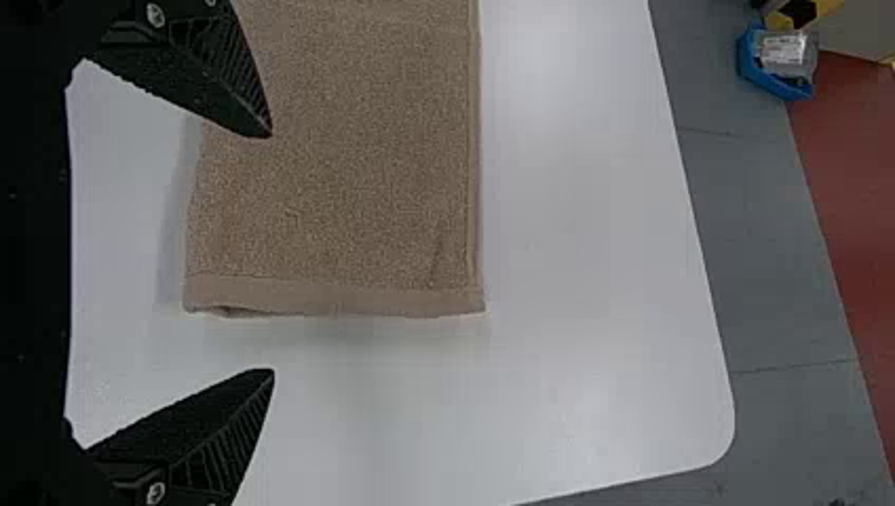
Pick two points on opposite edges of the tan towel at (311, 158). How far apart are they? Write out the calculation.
True size ~ 16.5 cm
Edge pixels: (199, 158), (475, 158)
Size in the image = 475 - 199 = 276 px
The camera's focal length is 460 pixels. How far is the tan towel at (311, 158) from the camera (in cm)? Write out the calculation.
Distance = focal length * true size / size in the image = 460 * 16.5 / 276 = 27.5 cm
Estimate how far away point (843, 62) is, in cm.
206.5
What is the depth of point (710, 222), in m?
1.509
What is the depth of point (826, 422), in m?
1.461
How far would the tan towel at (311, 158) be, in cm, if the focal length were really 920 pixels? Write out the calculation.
Distance = focal length * true size / size in the image = 920 * 16.5 / 276 = 55.0 cm
